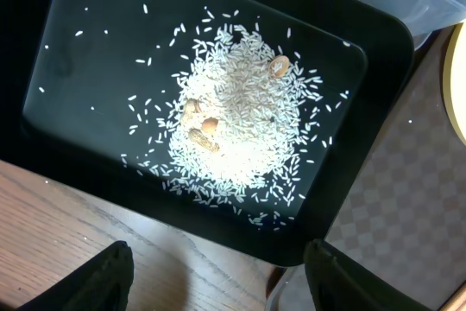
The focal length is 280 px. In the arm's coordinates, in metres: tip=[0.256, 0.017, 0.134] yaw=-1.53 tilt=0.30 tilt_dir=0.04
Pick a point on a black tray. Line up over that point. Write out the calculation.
Black tray: at (8, 130)
Going straight down, the gripper lands at: (215, 171)
Offset right in the image ≈ -0.166 m
Offset up in the image ≈ 0.032 m
Image right, in the arm's axes = (cos(yaw), sin(yaw)) = (cos(-1.53), sin(-1.53)) = (0.041, -0.999)
Image up, in the arm's axes = (-sin(yaw), cos(yaw)) = (0.999, 0.041)
Move = offset right * image right + offset up * image up = -0.166 * (0.041, -0.999) + 0.032 * (0.999, 0.041) = (0.025, 0.167) m
New position = tip + move = (0.256, 0.017) + (0.025, 0.167) = (0.281, 0.184) m
Distance to move = sqrt(0.025^2 + 0.167^2) = 0.169 m
Already lined up (within 0.02 m)? 0.169 >= 0.02, so no
